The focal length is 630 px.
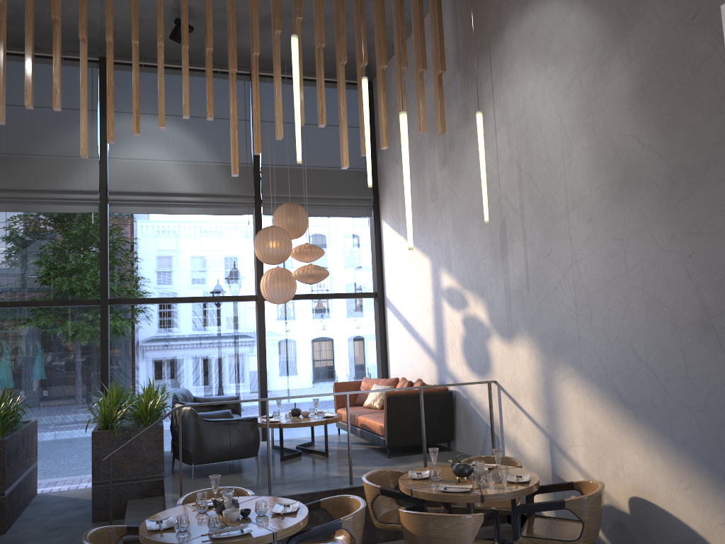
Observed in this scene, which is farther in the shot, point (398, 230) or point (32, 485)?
point (398, 230)

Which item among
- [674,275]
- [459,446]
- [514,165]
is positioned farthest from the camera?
[459,446]

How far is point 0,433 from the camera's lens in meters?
6.21

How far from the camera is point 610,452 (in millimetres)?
4843

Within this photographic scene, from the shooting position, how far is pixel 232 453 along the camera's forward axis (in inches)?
256

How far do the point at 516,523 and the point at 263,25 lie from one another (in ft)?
21.3

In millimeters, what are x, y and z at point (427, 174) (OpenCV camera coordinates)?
(831, -1235, 7964)

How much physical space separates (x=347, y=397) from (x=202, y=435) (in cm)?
165

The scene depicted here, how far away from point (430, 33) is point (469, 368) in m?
4.16

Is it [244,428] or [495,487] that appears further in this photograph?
[244,428]

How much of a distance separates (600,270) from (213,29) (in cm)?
576

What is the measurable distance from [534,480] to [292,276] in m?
4.24

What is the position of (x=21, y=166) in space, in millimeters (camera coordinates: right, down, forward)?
(-4422, -1364, 8144)

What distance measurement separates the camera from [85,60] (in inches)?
232

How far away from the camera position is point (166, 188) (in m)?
8.65

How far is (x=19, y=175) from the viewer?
26.6 feet

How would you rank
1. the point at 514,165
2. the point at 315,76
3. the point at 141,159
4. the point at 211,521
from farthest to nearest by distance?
the point at 315,76, the point at 141,159, the point at 514,165, the point at 211,521

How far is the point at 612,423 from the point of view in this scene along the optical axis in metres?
4.82

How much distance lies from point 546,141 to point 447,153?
1.98 m

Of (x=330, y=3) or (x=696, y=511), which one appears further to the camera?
(x=330, y=3)

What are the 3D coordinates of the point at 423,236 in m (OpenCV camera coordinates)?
(0.79, -0.46, 8.11)

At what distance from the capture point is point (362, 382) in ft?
29.7

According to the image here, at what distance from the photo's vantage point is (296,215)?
314 inches
